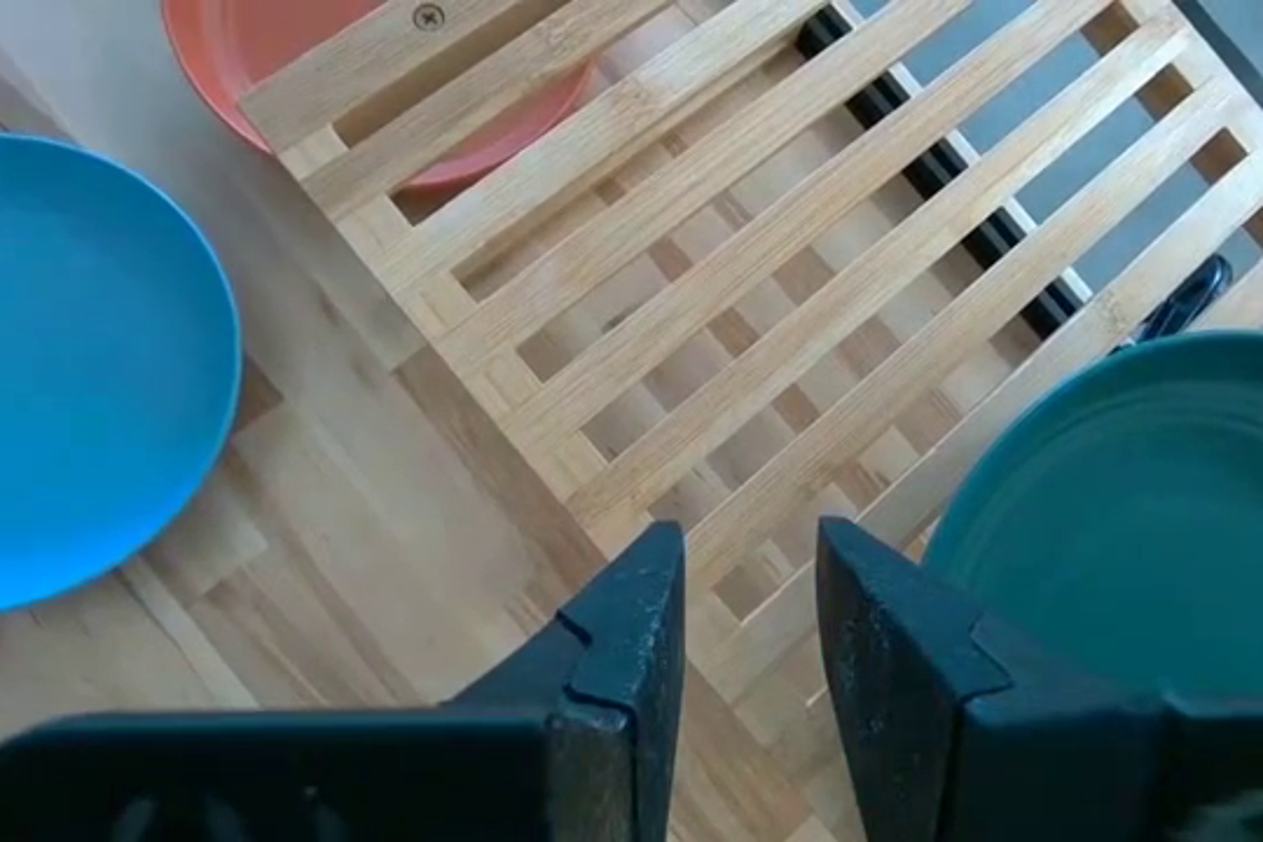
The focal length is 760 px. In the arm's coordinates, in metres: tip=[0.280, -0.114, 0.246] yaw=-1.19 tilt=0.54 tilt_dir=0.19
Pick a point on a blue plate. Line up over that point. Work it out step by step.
Blue plate: at (78, 312)
Where the gripper would land: (684, 555)
Offset right in the picture: about -0.255 m
Offset up in the picture: about 0.106 m
Picture right, in the arm's axes = (cos(yaw), sin(yaw)) = (cos(-1.19), sin(-1.19)) = (0.372, -0.928)
Picture up, in the arm's axes = (-sin(yaw), cos(yaw)) = (0.928, 0.372)
Move = offset right * picture right + offset up * picture up = -0.255 * (0.372, -0.928) + 0.106 * (0.928, 0.372) = (0.004, 0.276) m
Goal = tip + move = (0.280, -0.114) + (0.004, 0.276) = (0.284, 0.162) m
Distance to move = sqrt(0.004^2 + 0.276^2) = 0.276 m
Lined up before moving (within 0.02 m)? 0.276 >= 0.02, so no
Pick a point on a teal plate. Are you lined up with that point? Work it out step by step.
Teal plate: at (1179, 525)
Where the gripper would land: (684, 555)
Offset right in the picture: about 0.128 m
Offset up in the picture: about 0.008 m
Picture right, in the arm's axes = (cos(yaw), sin(yaw)) = (cos(-1.19), sin(-1.19)) = (0.372, -0.928)
Picture up, in the arm's axes = (-sin(yaw), cos(yaw)) = (0.928, 0.372)
Move = offset right * picture right + offset up * picture up = 0.128 * (0.372, -0.928) + 0.008 * (0.928, 0.372) = (0.055, -0.116) m
Goal = tip + move = (0.280, -0.114) + (0.055, -0.116) = (0.335, -0.230) m
Distance to move = sqrt(0.055^2 + (-0.116)^2) = 0.128 m
Lined up (within 0.02 m)? 0.128 >= 0.02, so no
